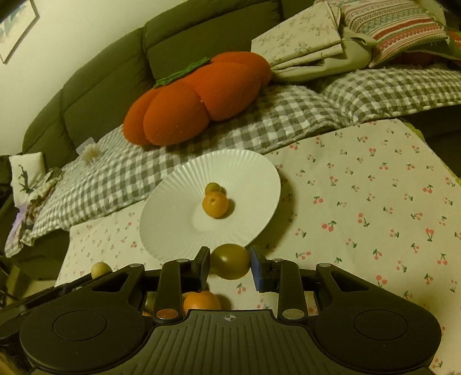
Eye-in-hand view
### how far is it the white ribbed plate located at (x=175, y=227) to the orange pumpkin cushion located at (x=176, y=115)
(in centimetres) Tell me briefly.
~19 cm

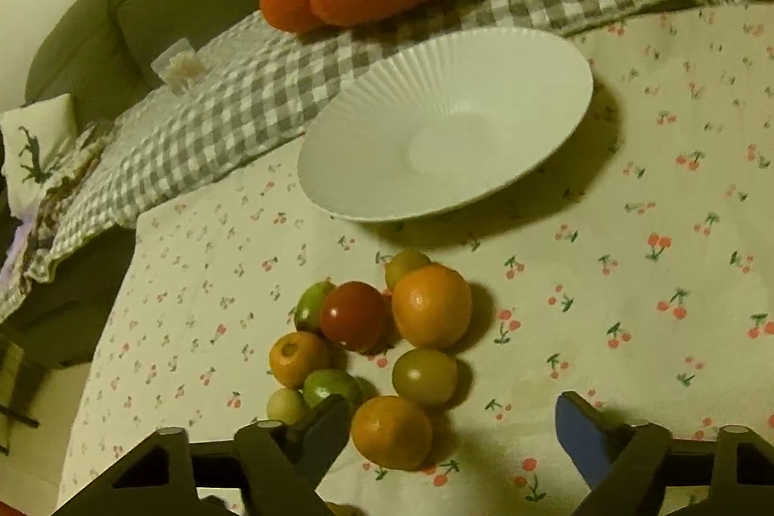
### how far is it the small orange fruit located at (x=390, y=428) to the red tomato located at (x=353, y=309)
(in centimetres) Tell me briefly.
~7 cm

